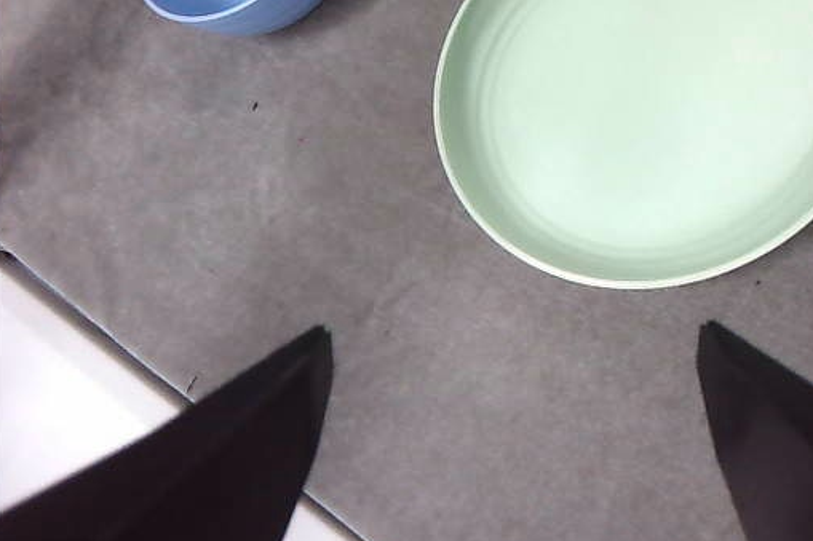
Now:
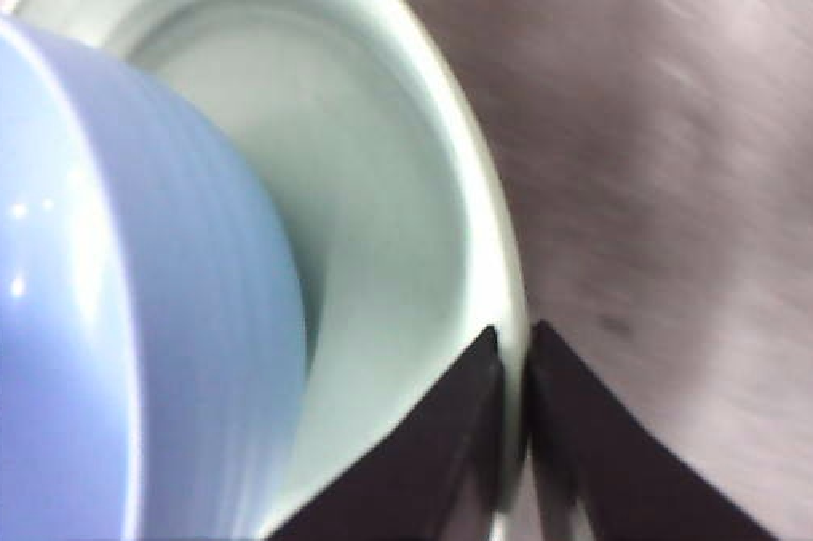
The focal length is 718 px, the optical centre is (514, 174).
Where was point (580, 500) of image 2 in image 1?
on the gripper
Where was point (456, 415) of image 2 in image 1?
on the gripper
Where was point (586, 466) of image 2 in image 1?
on the gripper
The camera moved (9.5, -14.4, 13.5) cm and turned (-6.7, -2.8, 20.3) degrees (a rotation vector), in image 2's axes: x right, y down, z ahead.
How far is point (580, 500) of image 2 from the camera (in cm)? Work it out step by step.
In image 1: it moves with the camera, so can't triangulate
Depth by eye ~ 7.6 cm
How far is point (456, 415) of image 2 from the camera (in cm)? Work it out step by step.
In image 1: it moves with the camera, so can't triangulate
Depth by eye ~ 8.9 cm
